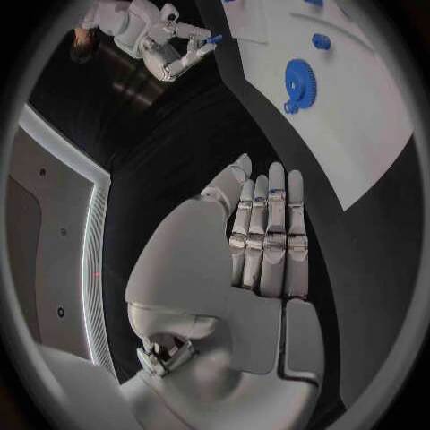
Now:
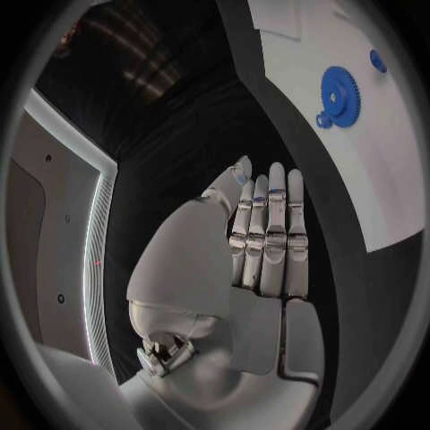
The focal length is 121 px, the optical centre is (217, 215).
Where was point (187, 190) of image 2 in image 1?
[180, 193]
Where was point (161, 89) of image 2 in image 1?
[150, 98]
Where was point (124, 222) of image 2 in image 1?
[119, 231]
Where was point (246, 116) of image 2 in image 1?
[233, 118]
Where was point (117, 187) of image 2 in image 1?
[111, 198]
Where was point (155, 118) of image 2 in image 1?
[146, 127]
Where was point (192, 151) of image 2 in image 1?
[182, 156]
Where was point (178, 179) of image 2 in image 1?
[171, 183]
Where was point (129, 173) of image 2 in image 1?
[122, 182]
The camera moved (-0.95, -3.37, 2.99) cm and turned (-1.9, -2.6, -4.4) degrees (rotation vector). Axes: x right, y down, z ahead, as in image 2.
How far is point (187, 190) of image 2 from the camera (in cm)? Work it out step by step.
Same point in image 1: (180, 193)
Lens distortion: too large to triangulate
Depth by eye ~ 76.1 cm
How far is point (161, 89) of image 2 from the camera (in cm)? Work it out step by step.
Same point in image 1: (150, 98)
Lens distortion: too large to triangulate
Depth by eye ~ 80.2 cm
